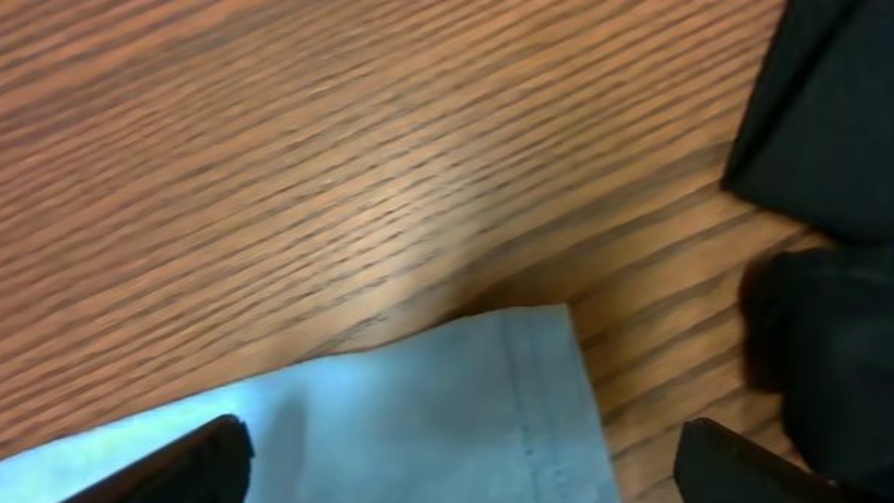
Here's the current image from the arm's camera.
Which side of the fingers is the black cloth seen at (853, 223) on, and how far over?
Right: 3.6 inches.
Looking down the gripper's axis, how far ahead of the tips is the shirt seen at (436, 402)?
1.1 inches.
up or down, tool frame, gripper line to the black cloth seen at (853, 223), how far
Up: 1.3 inches.
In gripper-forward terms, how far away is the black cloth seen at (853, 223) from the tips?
1.4 inches.
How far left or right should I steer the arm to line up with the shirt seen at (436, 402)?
Left: 0.3 inches.
